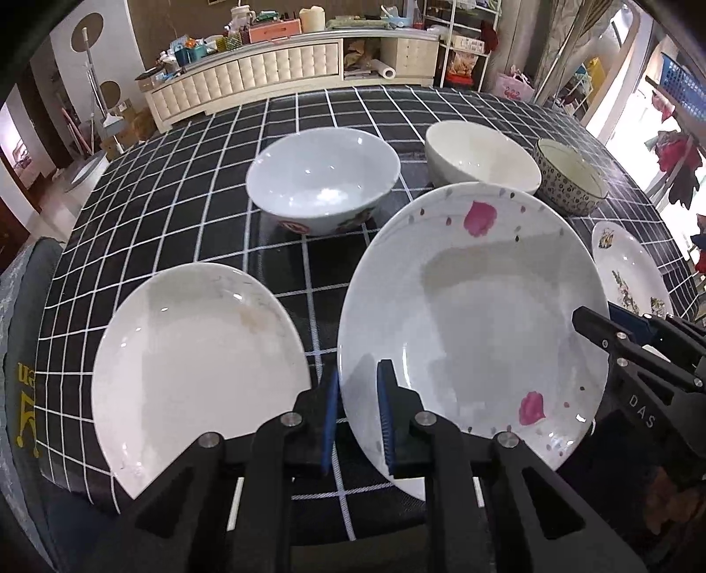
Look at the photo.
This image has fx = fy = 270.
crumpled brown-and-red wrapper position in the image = Not in the image
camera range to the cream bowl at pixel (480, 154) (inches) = 9.3
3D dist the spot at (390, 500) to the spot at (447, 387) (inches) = 3.2
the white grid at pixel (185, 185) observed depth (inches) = 10.3
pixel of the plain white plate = (190, 366)
